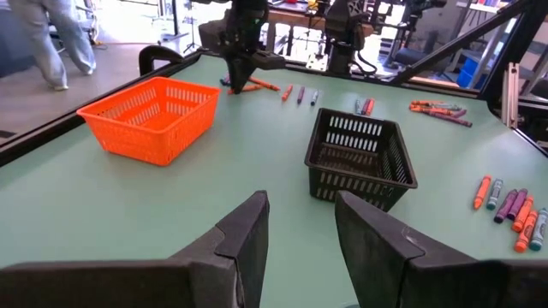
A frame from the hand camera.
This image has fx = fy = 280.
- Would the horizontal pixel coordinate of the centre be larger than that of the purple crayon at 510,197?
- No
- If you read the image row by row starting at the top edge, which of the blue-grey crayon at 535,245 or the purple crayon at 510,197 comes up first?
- The purple crayon
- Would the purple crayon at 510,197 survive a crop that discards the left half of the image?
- Yes
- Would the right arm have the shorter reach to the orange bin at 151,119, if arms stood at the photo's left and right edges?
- No
